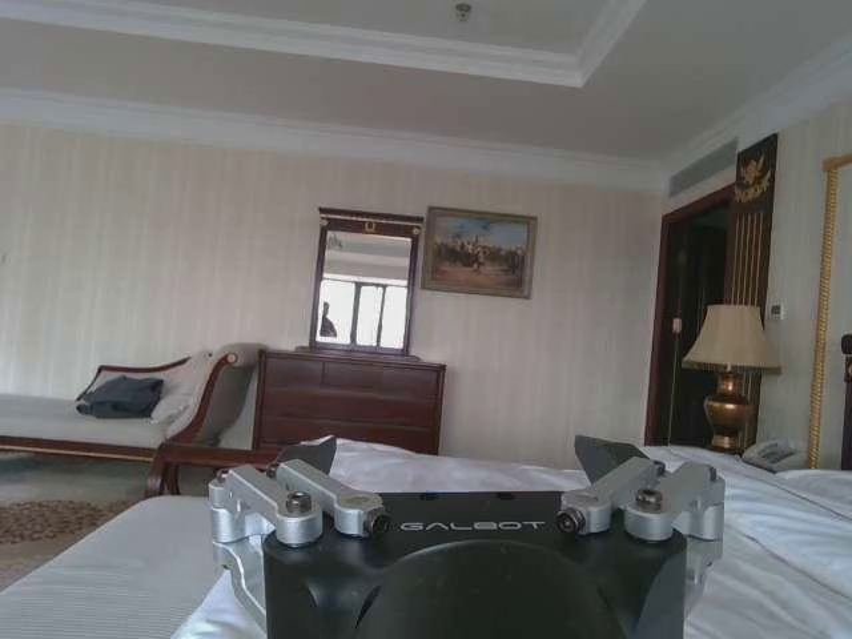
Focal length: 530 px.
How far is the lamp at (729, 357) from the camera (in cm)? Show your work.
Physical size ≈ 57.5 cm
Edge pixels: (712, 305), (750, 418)
Size in the image = √((750 - 712)² + (418 - 305)²) = 119 px
Distance from the camera = focal length × physical size / size in the image = 530 × 57.5 / 119 = 256.1 cm
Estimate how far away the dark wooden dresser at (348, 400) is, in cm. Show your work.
Physical size ≈ 113.5 cm
Edge pixels: (257, 399), (440, 403)
Size in the image = √((440 - 257)² + (403 - 399)²) = 183 px
Distance from the camera = focal length × physical size / size in the image = 530 × 113.5 / 183 = 328.7 cm
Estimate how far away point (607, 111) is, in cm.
317.3
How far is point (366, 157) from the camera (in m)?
3.795
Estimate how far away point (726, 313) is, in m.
2.542
